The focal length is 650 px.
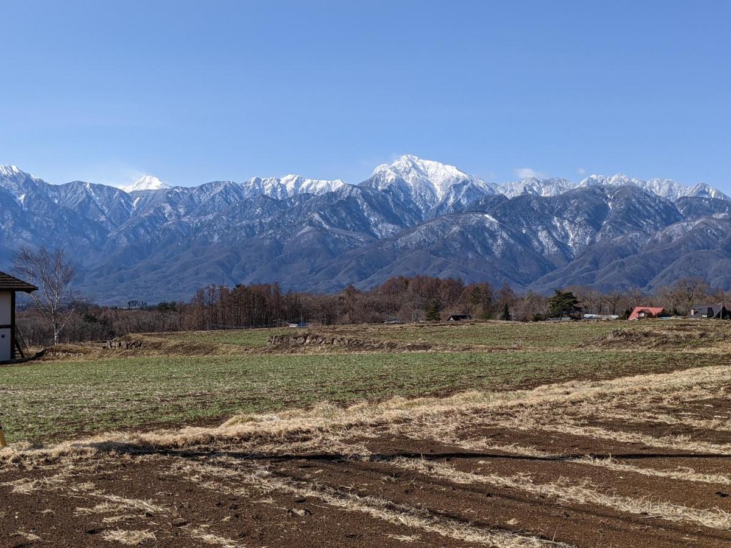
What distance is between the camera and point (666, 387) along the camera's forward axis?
2092cm

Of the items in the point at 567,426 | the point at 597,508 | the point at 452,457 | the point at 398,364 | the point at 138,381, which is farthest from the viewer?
the point at 398,364

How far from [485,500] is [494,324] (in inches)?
2826

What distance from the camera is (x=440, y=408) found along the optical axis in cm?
1650

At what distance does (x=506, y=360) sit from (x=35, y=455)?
2581cm

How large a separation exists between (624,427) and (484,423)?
3032 mm

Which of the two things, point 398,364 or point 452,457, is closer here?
point 452,457

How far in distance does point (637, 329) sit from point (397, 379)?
38934 millimetres

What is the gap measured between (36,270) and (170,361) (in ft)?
94.7

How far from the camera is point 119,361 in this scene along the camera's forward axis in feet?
132

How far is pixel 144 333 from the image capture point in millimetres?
62906

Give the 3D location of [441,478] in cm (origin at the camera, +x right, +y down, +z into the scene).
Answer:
(115, 310, 980)

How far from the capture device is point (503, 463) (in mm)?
10742

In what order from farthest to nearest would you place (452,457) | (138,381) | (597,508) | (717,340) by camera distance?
(717,340)
(138,381)
(452,457)
(597,508)

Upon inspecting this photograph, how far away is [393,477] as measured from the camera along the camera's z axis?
988cm

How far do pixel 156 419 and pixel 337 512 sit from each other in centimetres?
950

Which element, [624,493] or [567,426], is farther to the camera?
[567,426]

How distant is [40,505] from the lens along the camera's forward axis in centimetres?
855

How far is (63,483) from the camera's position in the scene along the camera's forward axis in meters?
9.63

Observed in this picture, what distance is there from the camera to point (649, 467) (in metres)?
10.4

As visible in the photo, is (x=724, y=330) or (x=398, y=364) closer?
(x=398, y=364)

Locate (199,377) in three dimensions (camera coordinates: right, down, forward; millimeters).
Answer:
(-7115, 4425, 27703)

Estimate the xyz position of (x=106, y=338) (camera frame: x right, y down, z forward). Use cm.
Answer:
(-3053, 764, 7612)
